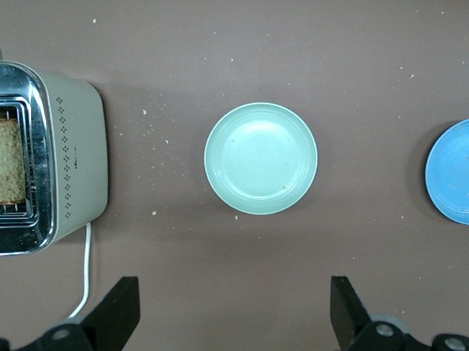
Relative to where the jaws point in the wrist view, the silver pop-up toaster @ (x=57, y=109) is 107 mm up.
Relative to where the jaws point in the wrist view, the bread slice is 28 mm up.
Looking down the gripper's axis, the fingertips are behind the bread slice by 236 mm.
